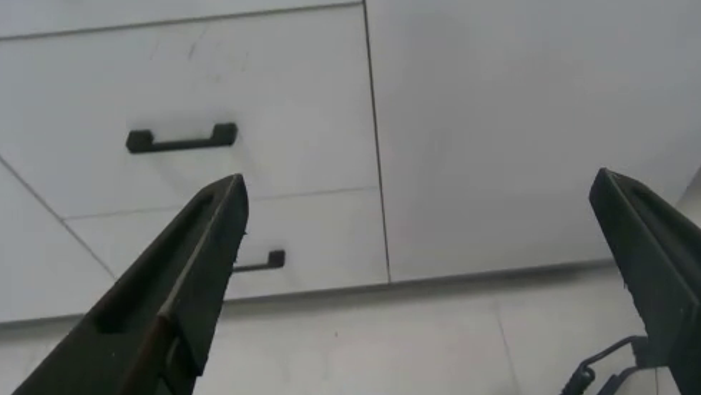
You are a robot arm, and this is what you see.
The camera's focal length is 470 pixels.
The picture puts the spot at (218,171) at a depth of 52 cm.
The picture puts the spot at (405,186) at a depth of 55 cm.
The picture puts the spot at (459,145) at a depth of 51 cm.
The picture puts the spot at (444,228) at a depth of 62 cm.
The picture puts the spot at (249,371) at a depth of 77 cm.
